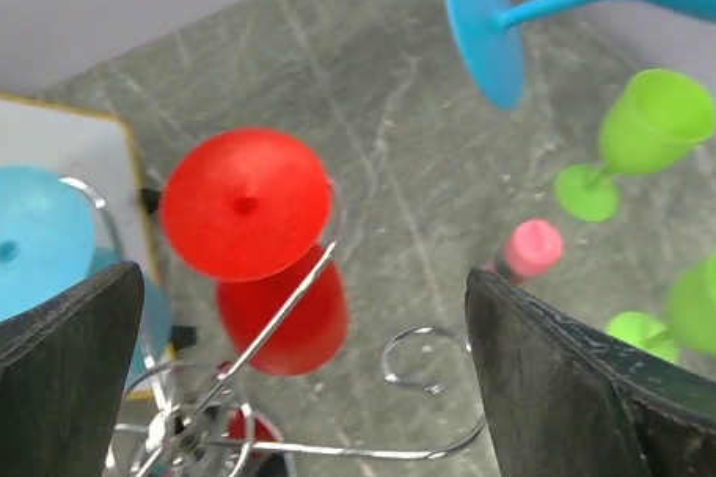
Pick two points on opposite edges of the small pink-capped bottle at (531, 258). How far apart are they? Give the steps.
True size ≈ 4.0 cm
Edges: (508, 239), (546, 270)
Size in the image = √((546 − 508)² + (270 − 239)²) = 49 px
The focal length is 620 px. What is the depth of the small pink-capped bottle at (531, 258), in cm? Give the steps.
Distance = focal length × true size ÷ size in the image = 620 × 4.0 ÷ 49 = 50.6 cm
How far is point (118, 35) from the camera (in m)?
0.710
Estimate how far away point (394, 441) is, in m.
0.550
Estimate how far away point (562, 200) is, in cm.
68.9
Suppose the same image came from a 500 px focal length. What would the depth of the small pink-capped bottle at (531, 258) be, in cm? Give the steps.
Distance = focal length × true size ÷ size in the image = 500 × 4.0 ÷ 49 = 40.8 cm
